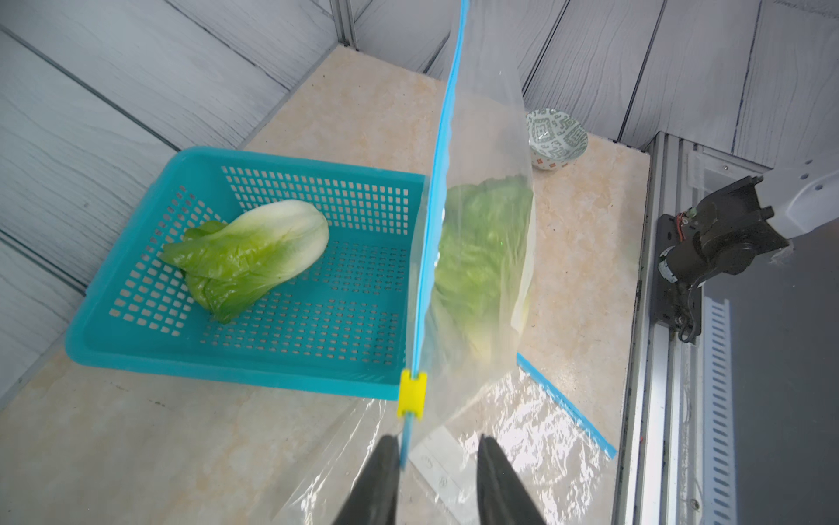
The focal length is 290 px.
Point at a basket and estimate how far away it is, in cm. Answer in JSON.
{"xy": [319, 337], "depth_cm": 37.5}
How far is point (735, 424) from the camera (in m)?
0.379
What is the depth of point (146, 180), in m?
0.404
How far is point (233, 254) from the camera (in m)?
0.310
